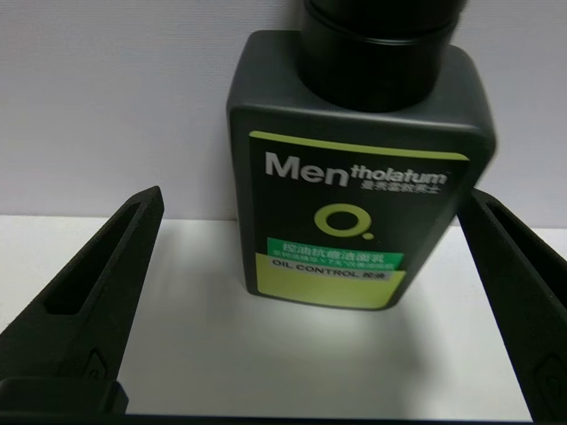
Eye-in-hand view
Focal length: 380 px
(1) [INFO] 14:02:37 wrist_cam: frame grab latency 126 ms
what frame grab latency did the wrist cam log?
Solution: The wrist cam logged a frame grab latency of 126 ms.
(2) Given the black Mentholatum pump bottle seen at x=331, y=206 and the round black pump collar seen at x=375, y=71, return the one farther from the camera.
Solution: the black Mentholatum pump bottle
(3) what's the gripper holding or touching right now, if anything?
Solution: It doesn't look like it's holding anything; the dark bottle is just sitting between the open fingers.
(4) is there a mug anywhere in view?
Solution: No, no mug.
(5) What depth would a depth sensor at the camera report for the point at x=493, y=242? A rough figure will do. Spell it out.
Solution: ten centimetres
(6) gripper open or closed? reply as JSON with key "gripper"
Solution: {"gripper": "open"}
